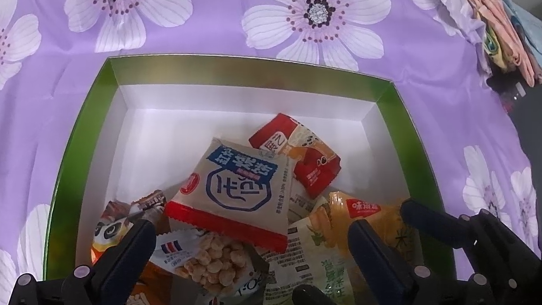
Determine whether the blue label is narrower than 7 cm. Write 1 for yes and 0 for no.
1
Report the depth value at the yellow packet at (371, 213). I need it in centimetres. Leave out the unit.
15.2
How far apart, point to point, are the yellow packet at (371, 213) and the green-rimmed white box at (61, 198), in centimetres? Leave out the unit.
20.6
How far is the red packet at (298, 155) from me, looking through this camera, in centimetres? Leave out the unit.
19.9
